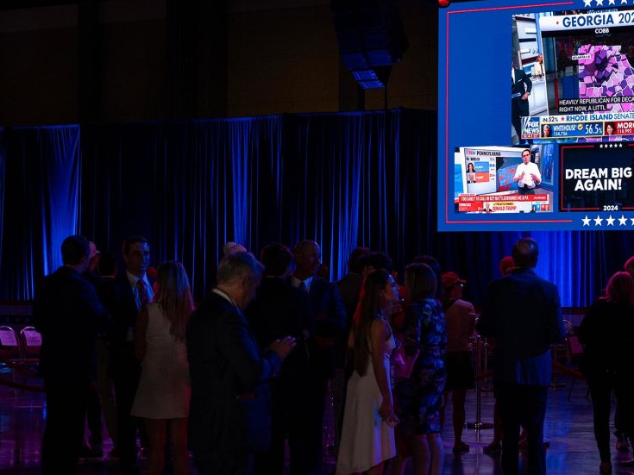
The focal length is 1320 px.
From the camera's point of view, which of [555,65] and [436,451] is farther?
[555,65]

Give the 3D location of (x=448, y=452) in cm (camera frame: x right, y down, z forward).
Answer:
(108, 175, 1076)

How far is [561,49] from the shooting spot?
1521 centimetres

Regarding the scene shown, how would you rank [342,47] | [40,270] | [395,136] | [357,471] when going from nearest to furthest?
1. [357,471]
2. [342,47]
3. [395,136]
4. [40,270]

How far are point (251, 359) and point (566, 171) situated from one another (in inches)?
404

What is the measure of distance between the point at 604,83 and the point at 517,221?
1920 mm

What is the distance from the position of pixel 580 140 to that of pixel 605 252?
9.51 feet

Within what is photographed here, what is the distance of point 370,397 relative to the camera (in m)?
7.42

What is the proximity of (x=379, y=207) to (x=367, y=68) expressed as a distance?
19.4 feet

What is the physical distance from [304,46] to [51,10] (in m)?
5.47

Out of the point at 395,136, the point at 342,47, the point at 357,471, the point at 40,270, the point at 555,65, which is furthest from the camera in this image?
the point at 40,270

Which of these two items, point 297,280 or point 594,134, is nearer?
point 297,280

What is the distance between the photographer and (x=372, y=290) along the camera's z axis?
740 centimetres

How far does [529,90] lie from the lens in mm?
15445

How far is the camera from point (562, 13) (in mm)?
15194

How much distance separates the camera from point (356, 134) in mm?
18800

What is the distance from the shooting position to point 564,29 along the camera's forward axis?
15.2m

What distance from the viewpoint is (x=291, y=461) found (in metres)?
8.02

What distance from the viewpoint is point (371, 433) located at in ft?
24.4

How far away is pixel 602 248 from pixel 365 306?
1077 centimetres

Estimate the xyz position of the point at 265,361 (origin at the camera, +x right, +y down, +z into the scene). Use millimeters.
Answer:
(-219, 527, 5629)

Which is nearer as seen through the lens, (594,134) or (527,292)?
(527,292)

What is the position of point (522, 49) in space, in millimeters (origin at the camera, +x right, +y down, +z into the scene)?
(2414, -2214, 15475)
